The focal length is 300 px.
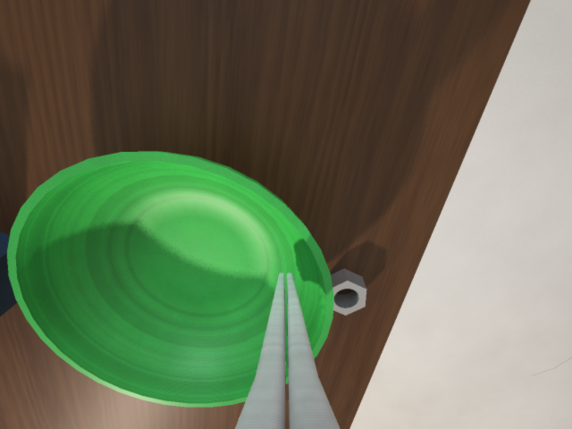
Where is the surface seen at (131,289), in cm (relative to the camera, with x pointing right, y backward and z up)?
(-7.9, -15.3, -3.8)

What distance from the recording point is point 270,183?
13.5cm

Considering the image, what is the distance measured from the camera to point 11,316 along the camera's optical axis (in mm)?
172

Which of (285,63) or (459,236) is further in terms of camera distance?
(459,236)

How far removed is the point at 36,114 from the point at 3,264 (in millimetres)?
73

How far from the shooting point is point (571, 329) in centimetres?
16.9

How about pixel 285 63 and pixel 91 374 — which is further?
pixel 91 374

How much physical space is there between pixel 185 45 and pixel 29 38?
0.058 meters

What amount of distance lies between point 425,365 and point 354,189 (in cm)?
12.7

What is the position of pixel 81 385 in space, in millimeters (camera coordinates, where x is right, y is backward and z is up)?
(-134, -197, -113)

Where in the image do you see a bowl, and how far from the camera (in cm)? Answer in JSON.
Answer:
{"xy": [163, 274], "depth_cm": 15.2}

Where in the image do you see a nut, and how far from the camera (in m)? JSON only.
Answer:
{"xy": [350, 298], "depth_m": 0.157}

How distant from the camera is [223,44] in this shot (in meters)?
0.111

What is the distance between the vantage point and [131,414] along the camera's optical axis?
20.9 centimetres

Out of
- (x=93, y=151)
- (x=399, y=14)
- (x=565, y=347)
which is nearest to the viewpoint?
(x=399, y=14)

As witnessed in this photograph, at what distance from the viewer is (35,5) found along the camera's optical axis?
0.351ft

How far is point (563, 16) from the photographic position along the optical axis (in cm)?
10.6

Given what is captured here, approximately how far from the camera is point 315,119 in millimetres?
122

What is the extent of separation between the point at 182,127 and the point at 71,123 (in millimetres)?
47
